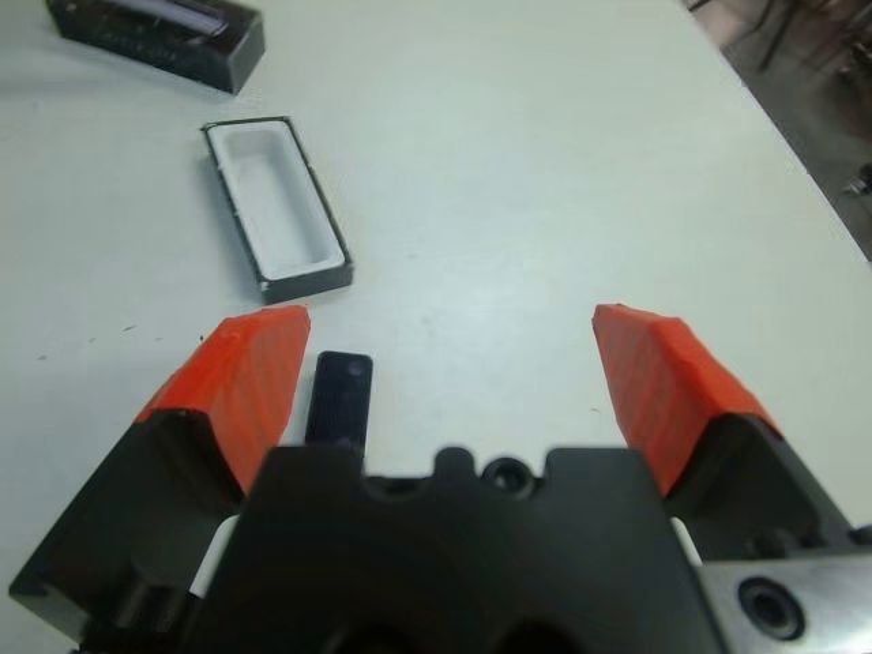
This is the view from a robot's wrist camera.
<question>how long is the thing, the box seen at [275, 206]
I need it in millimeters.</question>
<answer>108 mm</answer>
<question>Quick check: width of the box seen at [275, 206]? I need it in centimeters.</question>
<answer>4.8 cm</answer>
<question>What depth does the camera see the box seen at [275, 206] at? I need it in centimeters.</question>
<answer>23.6 cm</answer>
